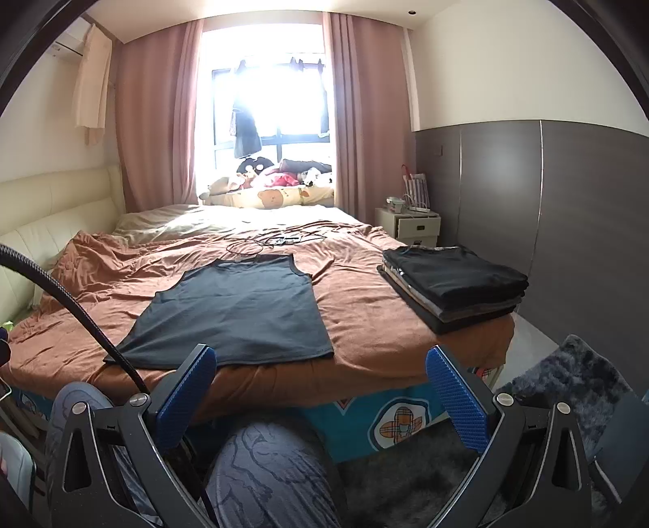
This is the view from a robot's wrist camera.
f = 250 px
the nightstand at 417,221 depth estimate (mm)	1785
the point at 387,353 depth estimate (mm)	444
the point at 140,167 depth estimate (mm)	1442
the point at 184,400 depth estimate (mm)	81
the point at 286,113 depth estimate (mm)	2110
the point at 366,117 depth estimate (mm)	1763
